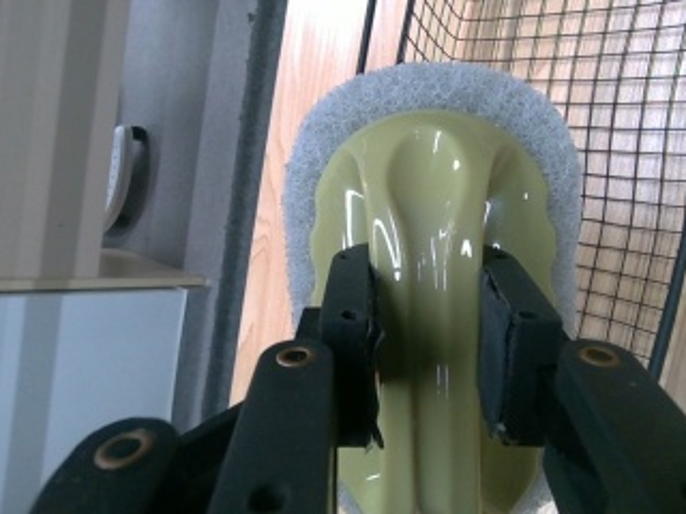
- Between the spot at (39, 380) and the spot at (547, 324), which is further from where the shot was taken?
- the spot at (39, 380)
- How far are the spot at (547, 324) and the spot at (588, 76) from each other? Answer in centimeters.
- around 23.6 centimeters
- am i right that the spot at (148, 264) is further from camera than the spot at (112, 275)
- yes
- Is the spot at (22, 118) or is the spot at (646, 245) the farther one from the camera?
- the spot at (22, 118)
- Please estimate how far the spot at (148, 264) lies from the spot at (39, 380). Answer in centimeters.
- around 53.3 centimeters
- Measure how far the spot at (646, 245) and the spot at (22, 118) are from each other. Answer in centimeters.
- around 126.7 centimeters
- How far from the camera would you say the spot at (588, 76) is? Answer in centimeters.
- around 25.2 centimeters
